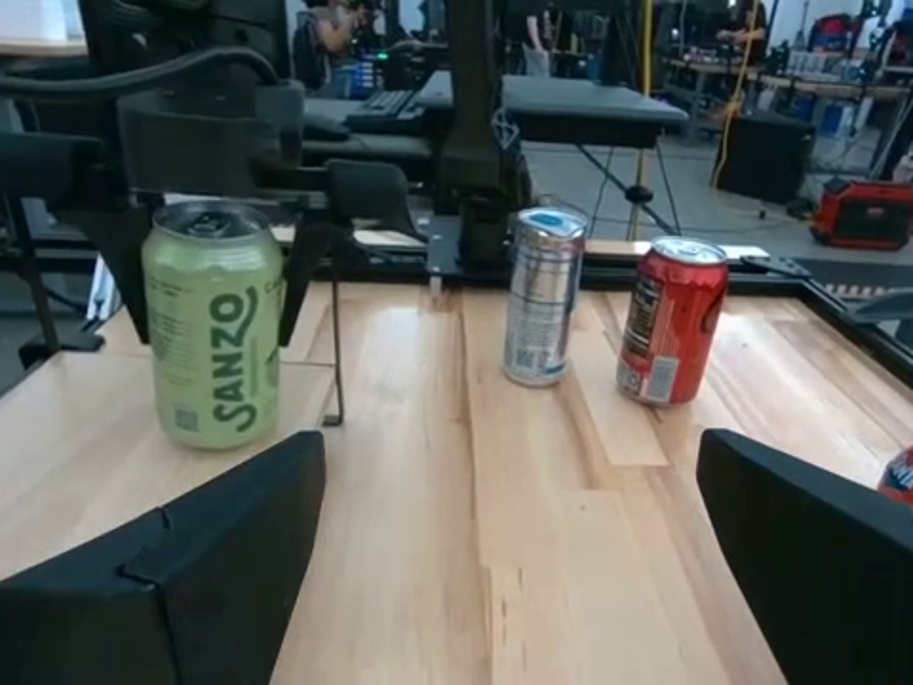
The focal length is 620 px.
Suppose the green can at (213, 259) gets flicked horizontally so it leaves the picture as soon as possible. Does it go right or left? left
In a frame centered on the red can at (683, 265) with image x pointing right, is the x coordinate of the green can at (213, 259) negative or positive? negative
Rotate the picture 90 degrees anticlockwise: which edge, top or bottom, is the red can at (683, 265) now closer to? top
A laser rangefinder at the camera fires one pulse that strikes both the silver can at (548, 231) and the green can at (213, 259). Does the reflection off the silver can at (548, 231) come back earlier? no
